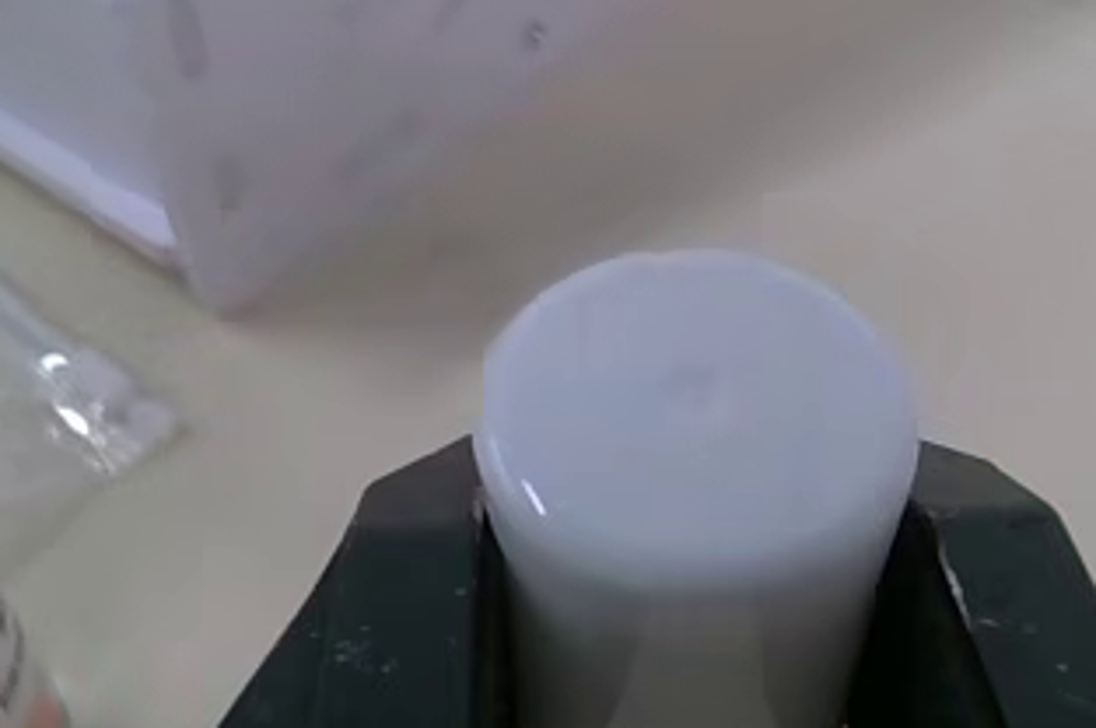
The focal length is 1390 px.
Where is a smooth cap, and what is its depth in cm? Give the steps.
Position in the image: (695, 463)
Edges: (516, 614), (892, 549)
Apparent size = √((892 − 516)² + (614 − 549)²) = 382 px
Actual size ≈ 2.2 cm
Distance = focal length × actual size ÷ apparent size = 1390 × 2.2 ÷ 382 = 8.0 cm
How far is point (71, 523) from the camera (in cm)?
21.1
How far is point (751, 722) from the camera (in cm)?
8.3
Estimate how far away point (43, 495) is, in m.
0.215
